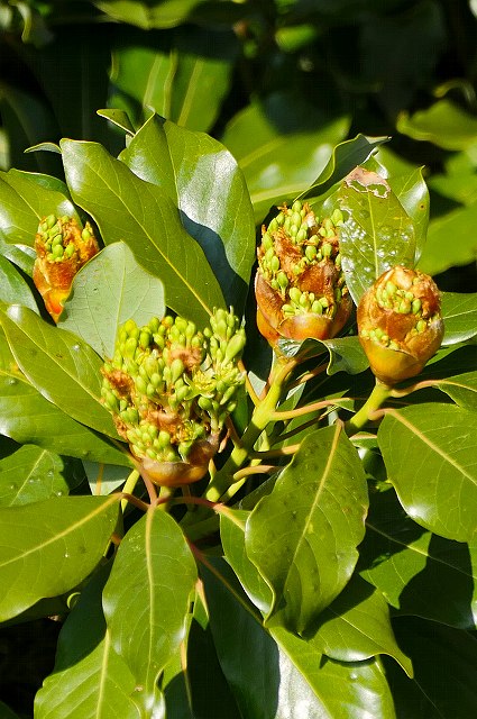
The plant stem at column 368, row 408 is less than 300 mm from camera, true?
No

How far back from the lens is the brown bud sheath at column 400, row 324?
It's about 417 mm away.

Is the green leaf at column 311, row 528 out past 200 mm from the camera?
Yes

